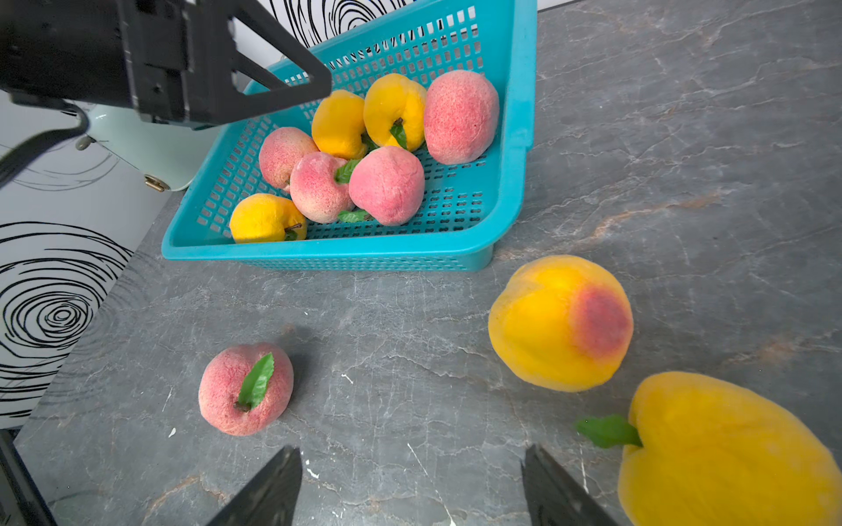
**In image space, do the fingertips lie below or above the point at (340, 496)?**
above

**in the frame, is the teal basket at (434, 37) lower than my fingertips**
no

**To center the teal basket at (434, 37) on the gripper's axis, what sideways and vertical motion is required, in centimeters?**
right 1.9 centimeters / up 14.6 centimeters

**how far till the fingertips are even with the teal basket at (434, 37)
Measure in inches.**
approximately 12.1 inches

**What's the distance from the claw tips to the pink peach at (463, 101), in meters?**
approximately 0.248 meters

